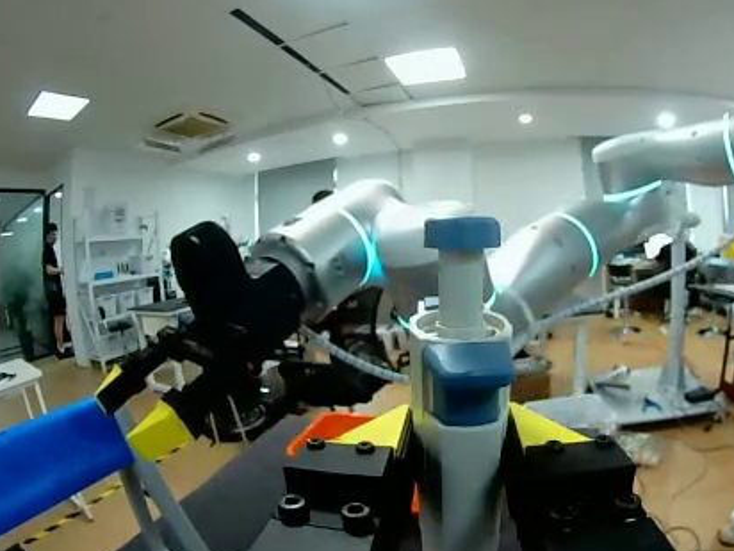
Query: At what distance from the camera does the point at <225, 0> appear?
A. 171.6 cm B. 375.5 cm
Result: A
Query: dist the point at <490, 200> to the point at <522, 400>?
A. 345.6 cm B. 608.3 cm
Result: A
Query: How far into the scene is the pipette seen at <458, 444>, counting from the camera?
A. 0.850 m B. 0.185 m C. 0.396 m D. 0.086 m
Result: D
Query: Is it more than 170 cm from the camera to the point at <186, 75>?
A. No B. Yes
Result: B
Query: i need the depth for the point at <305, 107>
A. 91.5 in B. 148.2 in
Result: B
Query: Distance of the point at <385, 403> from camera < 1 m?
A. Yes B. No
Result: B
